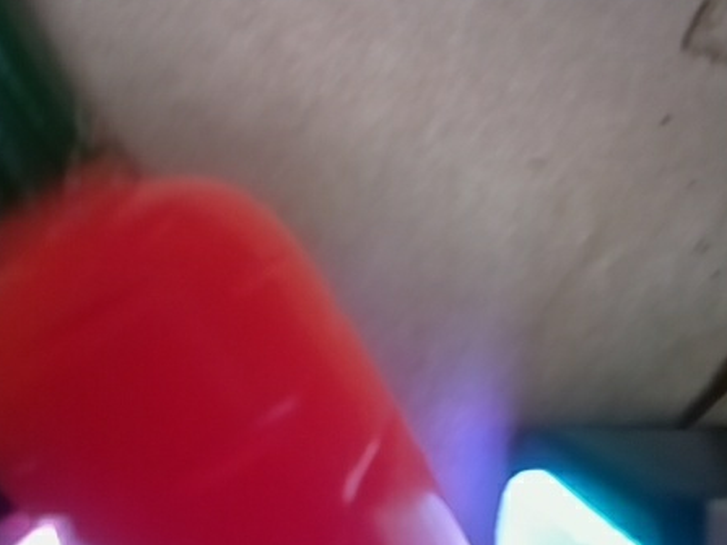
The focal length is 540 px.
**Question:** How far back from the lens is the surface at 464,431? A rough figure will do.
**Answer:** 6 cm.

**Question:** How far back from the lens is the surface at 438,410? A rough figure will do.
**Answer:** 6 cm.

**Question:** How far back from the lens is the surface at 443,67? A rough figure will do.
**Answer:** 5 cm.

**Question:** How far back from the lens is the surface at 126,126? A rough figure will do.
**Answer:** 5 cm.

**Question:** How far back from the lens is the surface at 309,13? A rough figure will do.
**Answer:** 5 cm.

**Question:** How far back from the lens is the surface at 352,241? A rough figure will do.
**Answer:** 5 cm.

**Question:** How far does the surface at 620,342 lie from the point of view of this shot? A rough figure will do.
**Answer:** 6 cm.

